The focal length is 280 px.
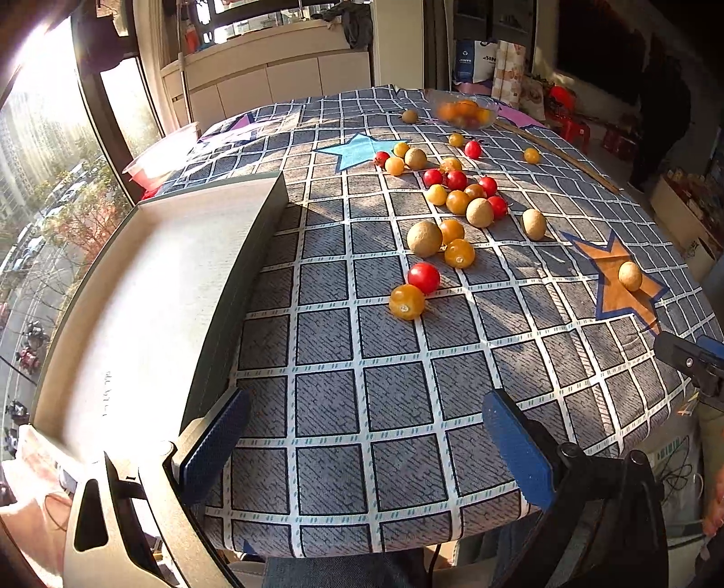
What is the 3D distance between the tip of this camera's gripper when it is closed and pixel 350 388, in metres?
0.023

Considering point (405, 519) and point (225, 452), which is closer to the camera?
point (225, 452)

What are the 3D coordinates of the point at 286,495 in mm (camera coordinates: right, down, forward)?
(-40, 95, 116)

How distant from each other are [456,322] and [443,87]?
1779mm

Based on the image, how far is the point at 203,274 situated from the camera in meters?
0.203

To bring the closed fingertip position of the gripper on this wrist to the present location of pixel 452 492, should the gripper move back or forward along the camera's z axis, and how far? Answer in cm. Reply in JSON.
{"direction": "back", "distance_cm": 2.0}

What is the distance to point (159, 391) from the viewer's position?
144 millimetres

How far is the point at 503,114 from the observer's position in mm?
451

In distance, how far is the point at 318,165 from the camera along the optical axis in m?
0.303

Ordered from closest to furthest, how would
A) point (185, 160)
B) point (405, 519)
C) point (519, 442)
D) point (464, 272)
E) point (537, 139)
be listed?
point (519, 442), point (405, 519), point (464, 272), point (537, 139), point (185, 160)

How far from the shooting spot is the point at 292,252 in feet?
0.705

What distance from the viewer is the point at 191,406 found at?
110 mm

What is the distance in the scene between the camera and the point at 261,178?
238 mm

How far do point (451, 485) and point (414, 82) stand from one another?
175.0 centimetres

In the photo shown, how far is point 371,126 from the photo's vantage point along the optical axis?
1.250 ft

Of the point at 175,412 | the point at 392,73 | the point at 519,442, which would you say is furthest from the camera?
the point at 392,73

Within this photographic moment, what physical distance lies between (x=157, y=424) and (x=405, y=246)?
221 millimetres

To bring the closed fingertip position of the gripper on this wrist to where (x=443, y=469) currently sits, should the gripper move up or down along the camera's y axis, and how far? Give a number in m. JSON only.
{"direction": "down", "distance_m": 0.046}

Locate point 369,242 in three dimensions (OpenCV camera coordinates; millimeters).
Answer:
(4, -53, 217)

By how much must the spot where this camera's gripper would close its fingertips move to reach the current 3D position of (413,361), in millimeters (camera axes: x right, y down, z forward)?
(28, -5, 27)

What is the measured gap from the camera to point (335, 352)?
0.536 ft

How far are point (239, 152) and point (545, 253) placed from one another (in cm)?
42.0

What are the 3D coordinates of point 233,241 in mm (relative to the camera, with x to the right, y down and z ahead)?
(-118, -61, 225)

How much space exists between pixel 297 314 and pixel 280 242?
0.257ft

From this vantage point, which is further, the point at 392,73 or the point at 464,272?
the point at 392,73

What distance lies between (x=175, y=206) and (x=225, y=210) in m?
0.074

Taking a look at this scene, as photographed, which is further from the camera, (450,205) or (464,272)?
(450,205)
